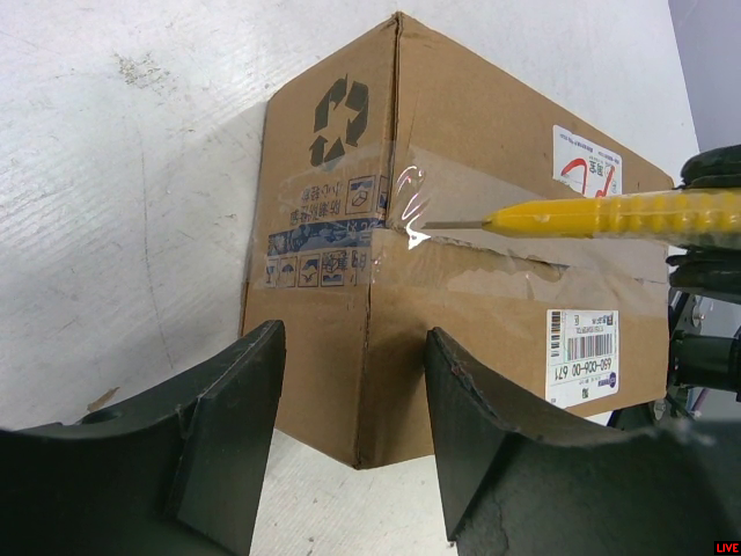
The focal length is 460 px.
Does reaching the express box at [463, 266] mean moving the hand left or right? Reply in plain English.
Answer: I'm going with right.
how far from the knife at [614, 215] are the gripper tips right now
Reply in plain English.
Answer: The gap is 8.4 centimeters.
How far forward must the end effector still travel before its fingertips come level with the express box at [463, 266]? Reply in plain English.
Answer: The express box at [463, 266] is 2.6 centimeters ahead.
